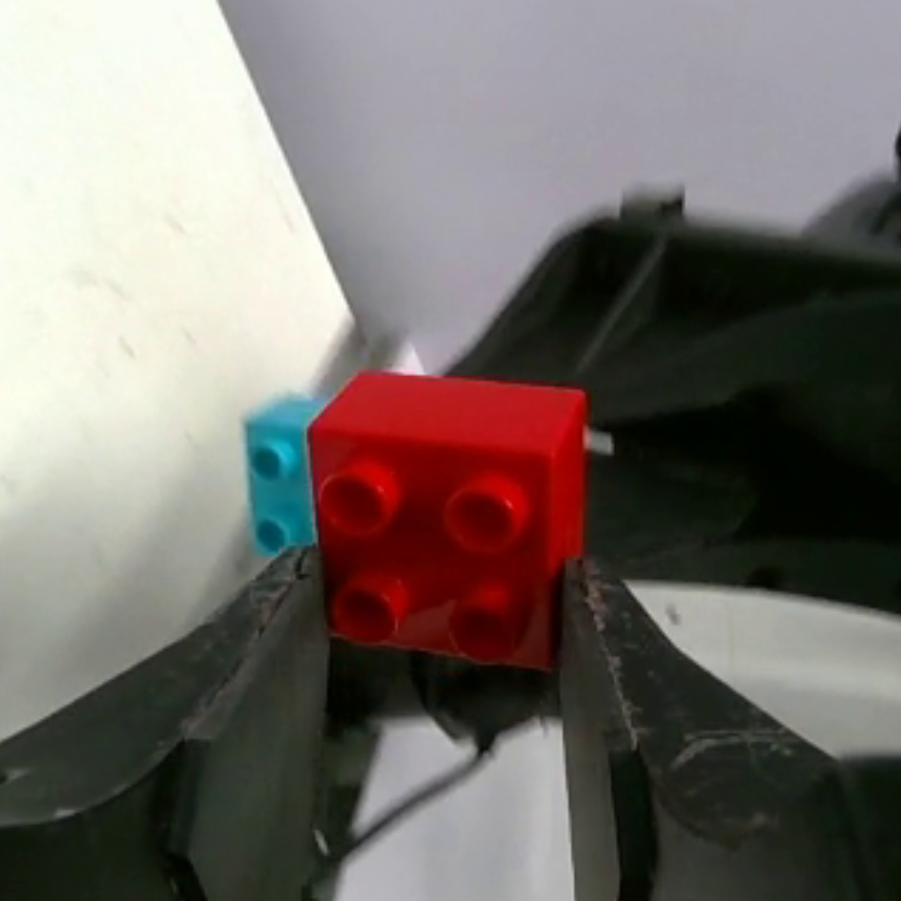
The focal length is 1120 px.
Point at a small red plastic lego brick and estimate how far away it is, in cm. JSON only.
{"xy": [444, 473], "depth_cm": 13.3}
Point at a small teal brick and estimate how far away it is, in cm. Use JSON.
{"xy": [282, 501], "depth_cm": 23.0}
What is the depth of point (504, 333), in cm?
24.4
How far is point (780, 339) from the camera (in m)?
0.230
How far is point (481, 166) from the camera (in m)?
0.710
